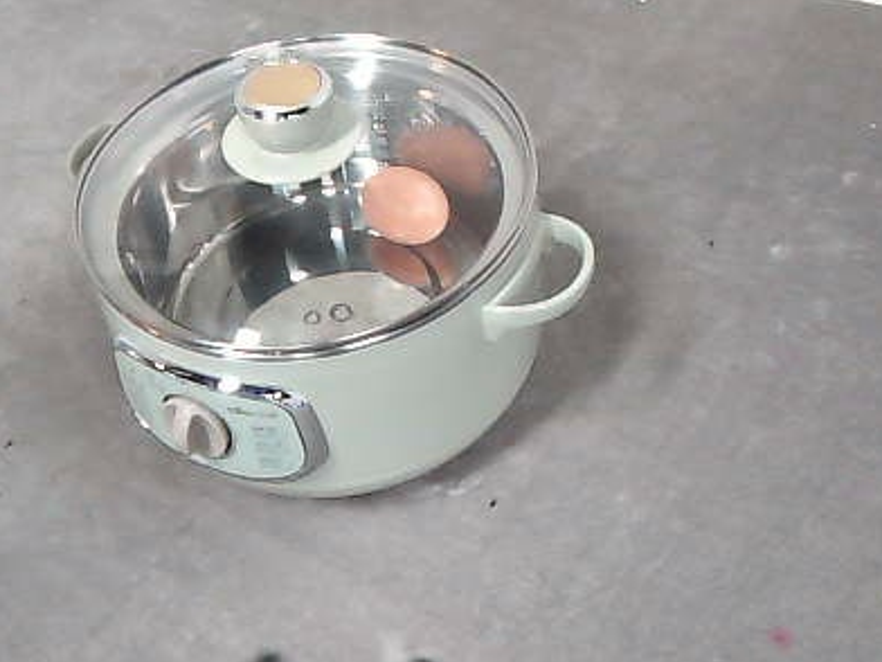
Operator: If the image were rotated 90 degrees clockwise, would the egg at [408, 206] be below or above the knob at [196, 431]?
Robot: Below
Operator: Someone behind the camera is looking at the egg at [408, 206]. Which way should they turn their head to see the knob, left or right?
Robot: Left
